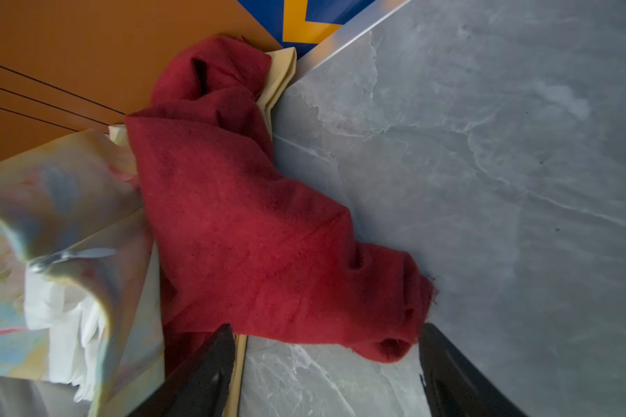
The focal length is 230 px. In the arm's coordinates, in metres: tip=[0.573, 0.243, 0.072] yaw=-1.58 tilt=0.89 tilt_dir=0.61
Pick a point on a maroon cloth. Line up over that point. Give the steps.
Maroon cloth: at (267, 267)
Where the gripper would land: (341, 327)
Error right in the picture: about -0.064 m
Error up in the picture: about 0.023 m
Picture right, in the arm's axes = (cos(yaw), sin(yaw)) = (cos(-1.58), sin(-1.58)) = (-0.009, -1.000)
Picture up, in the arm's axes = (-sin(yaw), cos(yaw)) = (1.000, -0.009)
Move = error right * picture right + error up * picture up = -0.064 * (-0.009, -1.000) + 0.023 * (1.000, -0.009) = (0.024, 0.064) m
Target = tip + move = (0.573, 0.243) + (0.024, 0.064) = (0.597, 0.307) m
Distance to move = sqrt(0.024^2 + 0.064^2) = 0.068 m
Lined up before the move (within 0.02 m)? 0.068 >= 0.02, so no
